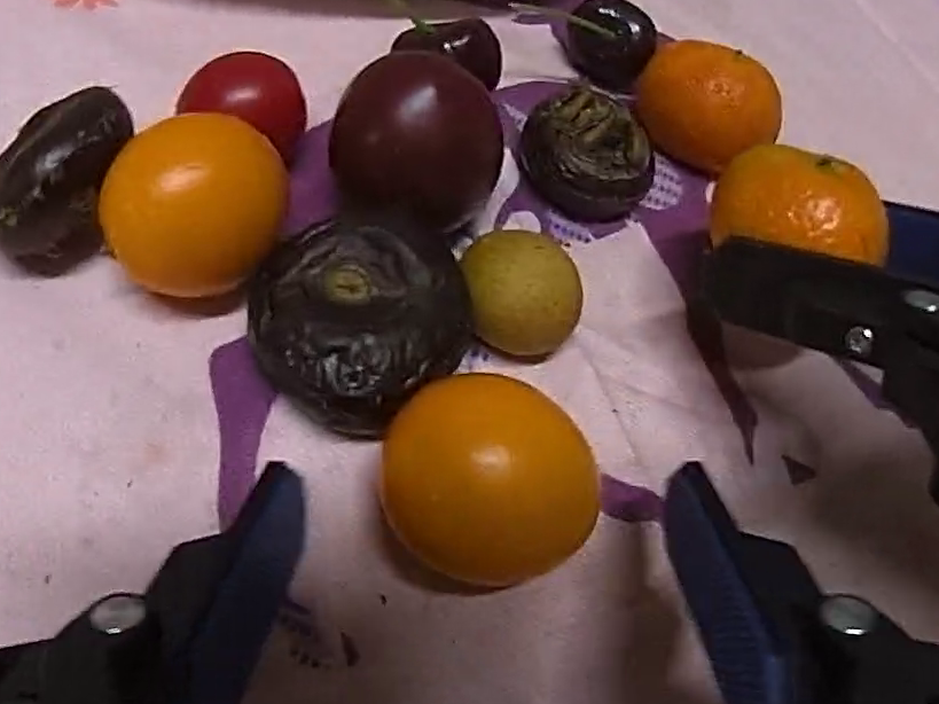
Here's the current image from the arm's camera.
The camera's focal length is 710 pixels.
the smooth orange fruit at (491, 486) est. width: 1.4 inches
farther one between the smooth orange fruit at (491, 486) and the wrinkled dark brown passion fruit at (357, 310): the wrinkled dark brown passion fruit
